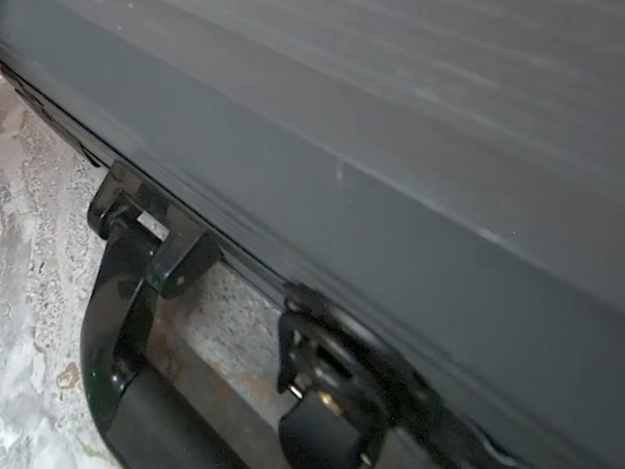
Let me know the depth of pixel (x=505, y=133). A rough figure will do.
0.08 metres
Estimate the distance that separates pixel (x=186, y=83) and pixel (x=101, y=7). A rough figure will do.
0.03 metres
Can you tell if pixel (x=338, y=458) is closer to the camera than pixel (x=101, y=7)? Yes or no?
No
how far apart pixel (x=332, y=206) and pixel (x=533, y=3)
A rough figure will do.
0.04 metres
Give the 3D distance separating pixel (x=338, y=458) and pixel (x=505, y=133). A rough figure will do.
0.08 metres
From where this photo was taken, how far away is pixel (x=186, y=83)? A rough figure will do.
0.10 metres
